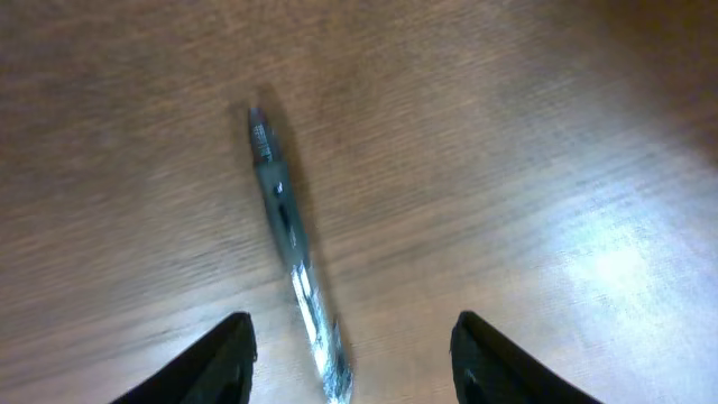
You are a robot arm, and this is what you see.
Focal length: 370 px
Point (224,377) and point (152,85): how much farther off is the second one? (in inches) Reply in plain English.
About 1.6 inches.

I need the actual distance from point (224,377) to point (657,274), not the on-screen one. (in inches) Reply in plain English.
They're about 6.8 inches apart.

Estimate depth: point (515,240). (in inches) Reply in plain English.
It's roughly 5.7 inches from the lens.

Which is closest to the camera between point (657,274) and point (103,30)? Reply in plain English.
Point (103,30) sits closer.

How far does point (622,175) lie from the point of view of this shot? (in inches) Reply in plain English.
Approximately 5.4 inches.

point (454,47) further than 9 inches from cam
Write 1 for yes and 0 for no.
0

